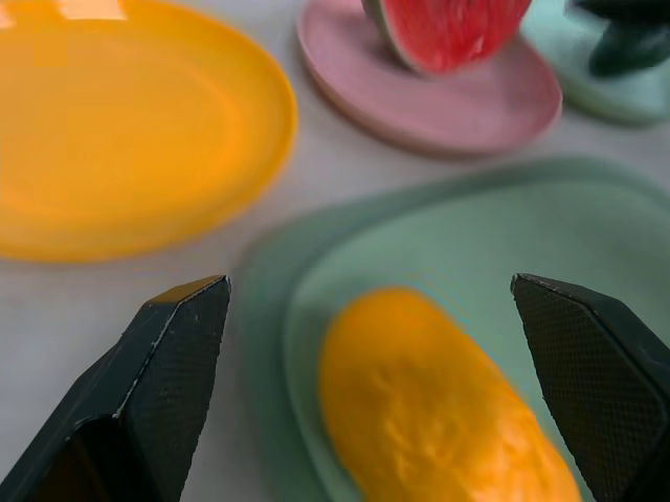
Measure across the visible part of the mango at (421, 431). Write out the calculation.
Physical size ≈ 5.5 cm
Endpoints: (351, 476), (504, 378)
Size in the image = √((504 − 351)² + (476 − 378)²) = 182 px
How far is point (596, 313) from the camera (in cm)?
7.1
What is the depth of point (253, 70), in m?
0.247
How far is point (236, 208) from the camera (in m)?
0.183
